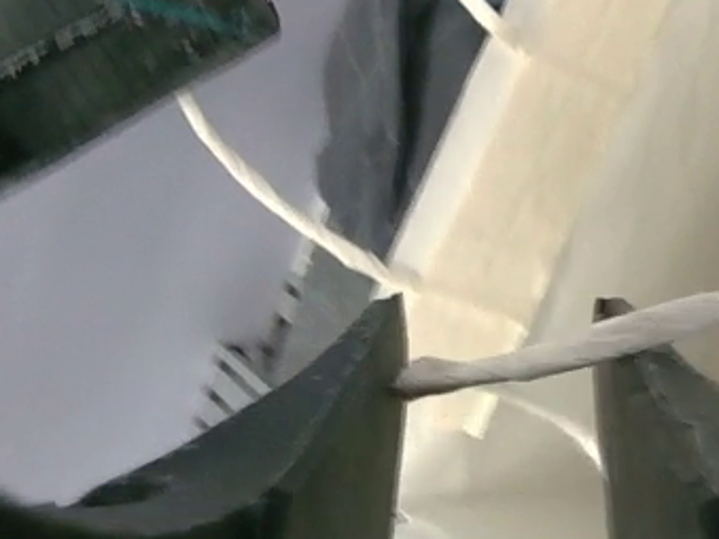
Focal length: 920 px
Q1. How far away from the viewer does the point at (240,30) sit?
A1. 234 millimeters

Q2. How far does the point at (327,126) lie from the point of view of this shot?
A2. 784 millimeters

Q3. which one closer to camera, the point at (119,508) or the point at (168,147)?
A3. the point at (119,508)

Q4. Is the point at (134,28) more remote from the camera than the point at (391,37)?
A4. nope

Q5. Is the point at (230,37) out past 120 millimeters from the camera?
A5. yep

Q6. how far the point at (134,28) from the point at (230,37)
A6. 22 millimeters

